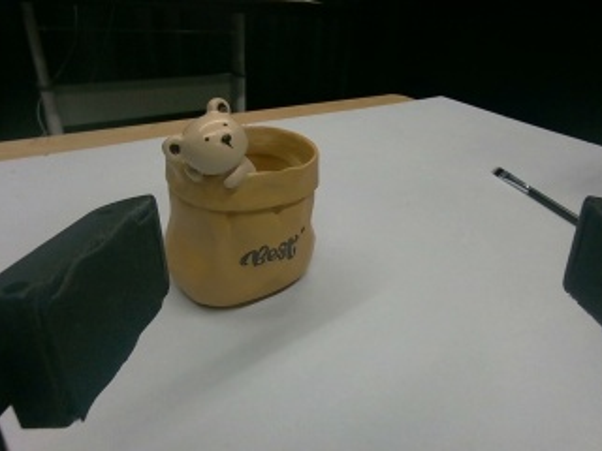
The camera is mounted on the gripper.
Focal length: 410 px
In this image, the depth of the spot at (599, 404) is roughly 17.8 cm.
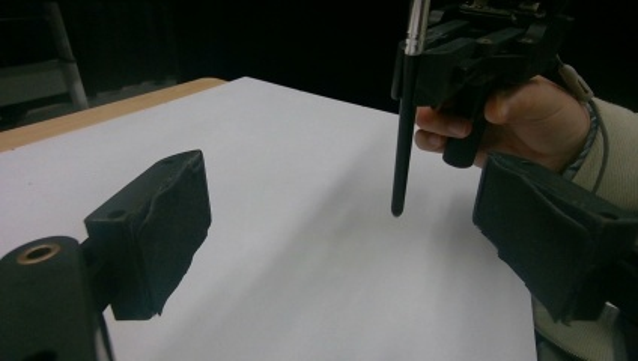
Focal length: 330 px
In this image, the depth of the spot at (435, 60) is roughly 13.6 cm.
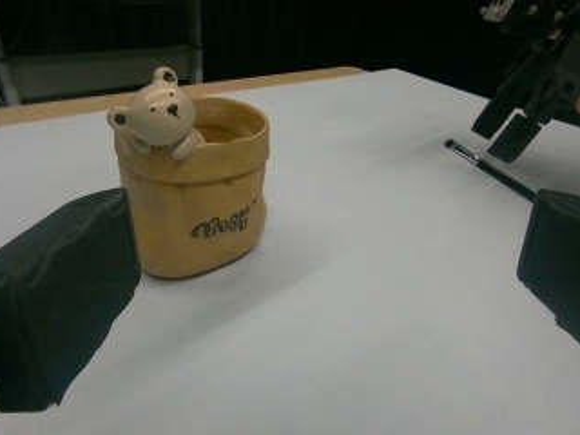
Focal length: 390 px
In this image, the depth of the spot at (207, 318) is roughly 19.3 cm.
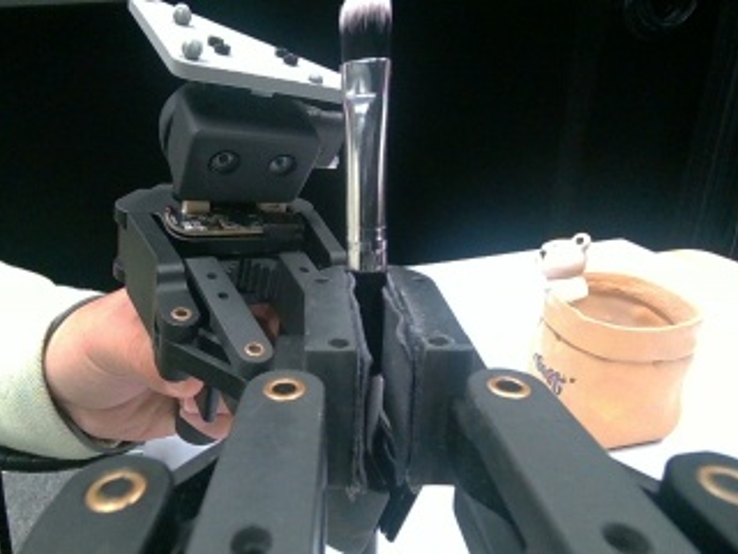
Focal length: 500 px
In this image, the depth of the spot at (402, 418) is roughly 8.2 cm.
